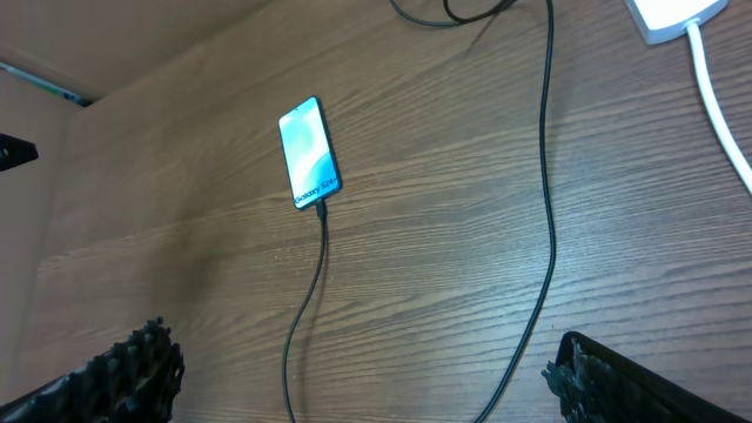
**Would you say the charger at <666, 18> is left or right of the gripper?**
Right.

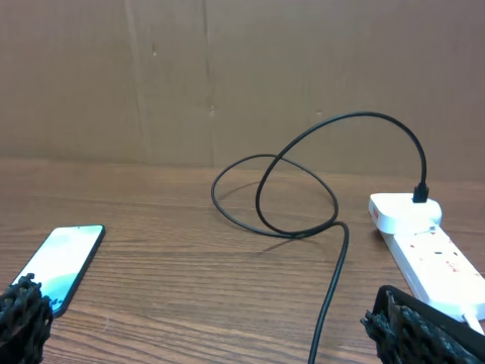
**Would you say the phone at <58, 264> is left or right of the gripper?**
Left.

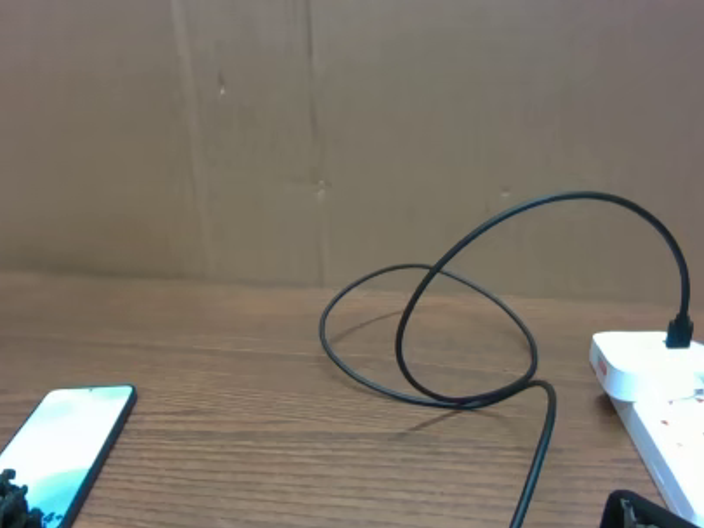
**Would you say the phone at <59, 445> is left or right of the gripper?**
Left.

